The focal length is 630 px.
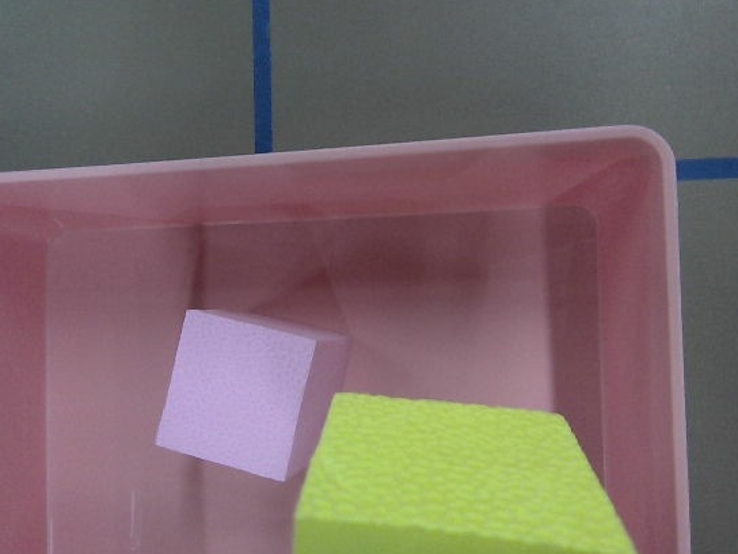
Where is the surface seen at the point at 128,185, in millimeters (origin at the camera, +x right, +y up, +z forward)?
(-100, 38, 262)

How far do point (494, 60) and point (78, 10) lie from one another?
24.2 centimetres

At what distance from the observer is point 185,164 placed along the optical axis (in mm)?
239

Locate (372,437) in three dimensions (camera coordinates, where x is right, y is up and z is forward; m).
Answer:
(0.001, -0.030, 0.115)

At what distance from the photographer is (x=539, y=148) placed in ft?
0.711

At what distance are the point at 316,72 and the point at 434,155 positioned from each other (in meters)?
0.138

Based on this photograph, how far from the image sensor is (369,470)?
10.5 centimetres

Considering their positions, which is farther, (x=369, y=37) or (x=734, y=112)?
(x=369, y=37)

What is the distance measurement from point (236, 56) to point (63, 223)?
0.131m

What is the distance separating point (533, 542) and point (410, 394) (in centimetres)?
22.5

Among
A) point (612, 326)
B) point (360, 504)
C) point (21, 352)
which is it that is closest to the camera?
point (360, 504)

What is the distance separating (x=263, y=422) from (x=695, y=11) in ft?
0.906

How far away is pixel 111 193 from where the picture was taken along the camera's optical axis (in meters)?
0.276

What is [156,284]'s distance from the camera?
34.7 cm

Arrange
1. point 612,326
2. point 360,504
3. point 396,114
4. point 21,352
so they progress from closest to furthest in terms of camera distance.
point 360,504 → point 612,326 → point 396,114 → point 21,352

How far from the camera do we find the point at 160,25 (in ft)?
1.165

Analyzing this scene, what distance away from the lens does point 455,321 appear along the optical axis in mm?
312

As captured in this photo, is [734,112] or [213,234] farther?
[213,234]

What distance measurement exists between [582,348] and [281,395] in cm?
14.5

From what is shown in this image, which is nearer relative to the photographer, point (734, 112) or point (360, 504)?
point (360, 504)

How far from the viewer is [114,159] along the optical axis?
1.176 feet

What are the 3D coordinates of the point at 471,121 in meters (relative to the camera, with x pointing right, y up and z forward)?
(0.052, 0.079, 0.317)

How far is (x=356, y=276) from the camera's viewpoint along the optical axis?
12.72 inches
